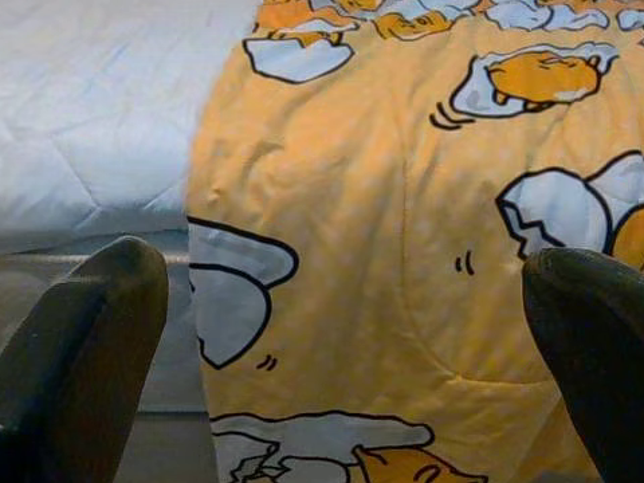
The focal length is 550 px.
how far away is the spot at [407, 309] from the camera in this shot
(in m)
0.509
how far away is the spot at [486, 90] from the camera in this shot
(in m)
0.552
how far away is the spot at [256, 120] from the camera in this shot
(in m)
0.525
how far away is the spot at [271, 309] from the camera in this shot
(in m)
0.509
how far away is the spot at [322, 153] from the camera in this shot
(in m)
0.490
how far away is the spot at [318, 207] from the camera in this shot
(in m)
0.480
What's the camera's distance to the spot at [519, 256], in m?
0.484
